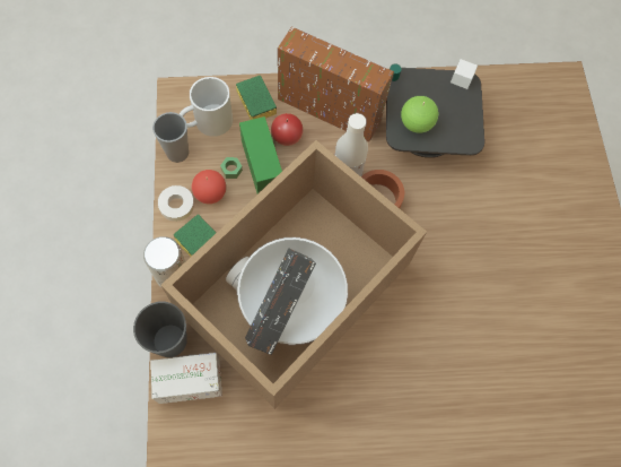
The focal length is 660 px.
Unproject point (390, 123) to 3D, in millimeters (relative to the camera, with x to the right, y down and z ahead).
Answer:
(159, -219, 1316)

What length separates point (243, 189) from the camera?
1.341 m

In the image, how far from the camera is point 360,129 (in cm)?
114.2

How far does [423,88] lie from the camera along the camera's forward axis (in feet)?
4.428

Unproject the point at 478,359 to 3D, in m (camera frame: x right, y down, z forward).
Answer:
(0.311, 0.232, 1.232)

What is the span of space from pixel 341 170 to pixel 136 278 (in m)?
0.999

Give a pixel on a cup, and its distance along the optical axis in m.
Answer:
(160, 329), 1.225 m

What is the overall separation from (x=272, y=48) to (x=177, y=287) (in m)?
1.378

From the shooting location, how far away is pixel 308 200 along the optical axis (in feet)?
4.377

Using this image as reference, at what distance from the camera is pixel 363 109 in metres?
1.295

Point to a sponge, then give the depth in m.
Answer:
[256, 97], 1.388 m

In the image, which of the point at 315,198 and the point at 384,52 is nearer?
the point at 315,198

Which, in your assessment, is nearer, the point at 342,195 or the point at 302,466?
the point at 302,466

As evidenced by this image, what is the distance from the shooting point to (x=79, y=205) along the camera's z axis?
6.676ft

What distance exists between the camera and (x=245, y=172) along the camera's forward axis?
135.6 cm

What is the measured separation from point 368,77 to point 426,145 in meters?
0.180

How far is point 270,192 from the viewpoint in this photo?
3.794ft

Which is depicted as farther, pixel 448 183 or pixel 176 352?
pixel 448 183

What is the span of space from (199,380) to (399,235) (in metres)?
0.437

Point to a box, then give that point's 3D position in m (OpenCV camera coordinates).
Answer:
(185, 378), at (-0.214, 0.248, 1.127)
